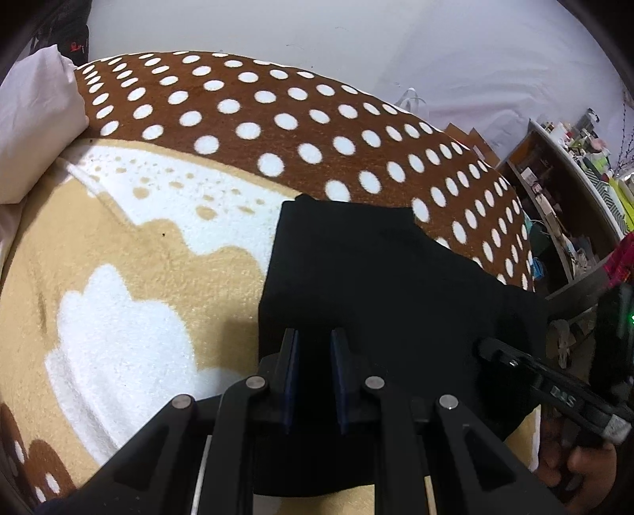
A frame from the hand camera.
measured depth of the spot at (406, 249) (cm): 19.5
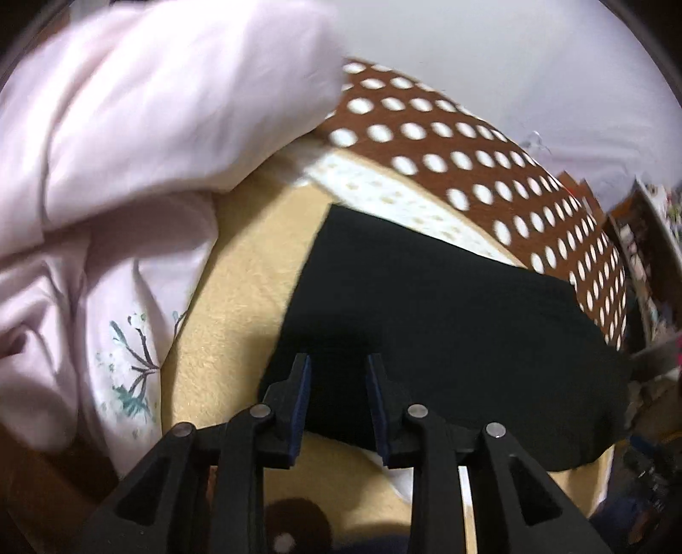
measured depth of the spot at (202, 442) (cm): 6.4
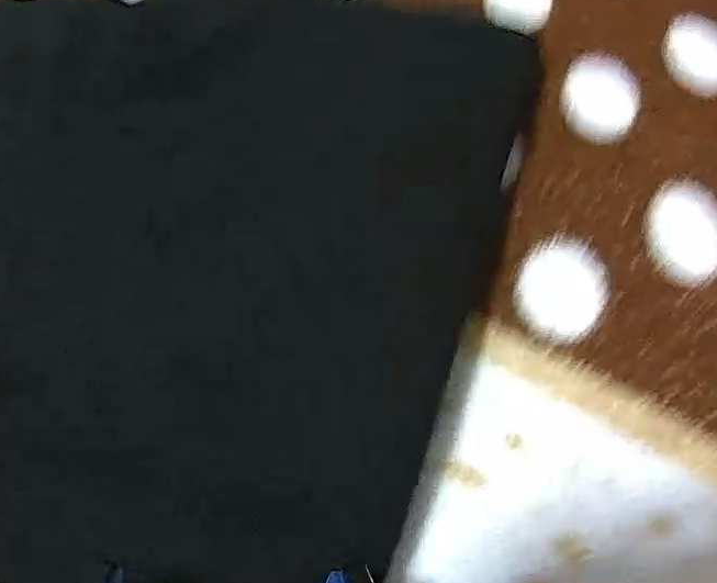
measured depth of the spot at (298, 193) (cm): 17.8
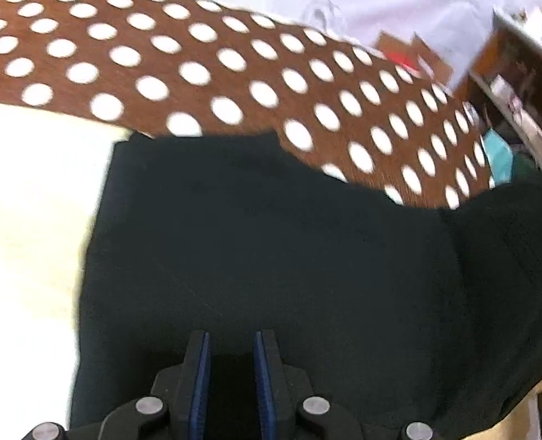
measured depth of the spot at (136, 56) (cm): 26.9
